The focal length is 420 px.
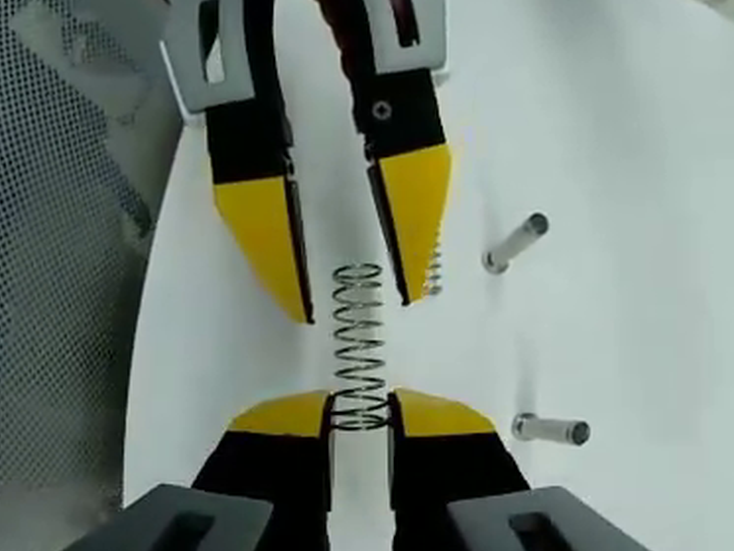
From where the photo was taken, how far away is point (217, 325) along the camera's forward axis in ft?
0.70

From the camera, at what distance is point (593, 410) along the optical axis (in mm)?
217

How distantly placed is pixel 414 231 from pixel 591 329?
0.571 feet

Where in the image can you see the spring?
(361,347)

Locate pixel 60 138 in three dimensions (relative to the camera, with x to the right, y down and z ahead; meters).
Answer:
(-0.174, -0.071, 0.180)

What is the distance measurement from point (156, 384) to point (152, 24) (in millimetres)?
236

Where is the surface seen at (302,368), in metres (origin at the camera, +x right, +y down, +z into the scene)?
(-0.033, 0.049, 0.212)

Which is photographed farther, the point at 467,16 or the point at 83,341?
the point at 467,16

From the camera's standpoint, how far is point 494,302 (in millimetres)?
231

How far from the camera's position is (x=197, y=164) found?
9.45 inches

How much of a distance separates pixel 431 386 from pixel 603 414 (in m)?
0.11

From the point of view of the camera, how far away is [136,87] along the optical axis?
23.2 centimetres

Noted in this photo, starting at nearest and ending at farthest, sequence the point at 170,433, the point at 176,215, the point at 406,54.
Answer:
the point at 406,54 < the point at 170,433 < the point at 176,215

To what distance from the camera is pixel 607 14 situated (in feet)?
1.08

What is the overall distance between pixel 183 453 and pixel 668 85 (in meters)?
0.50

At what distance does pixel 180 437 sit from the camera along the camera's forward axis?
195 mm

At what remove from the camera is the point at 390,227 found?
0.390 ft

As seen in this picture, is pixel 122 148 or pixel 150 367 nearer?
pixel 150 367
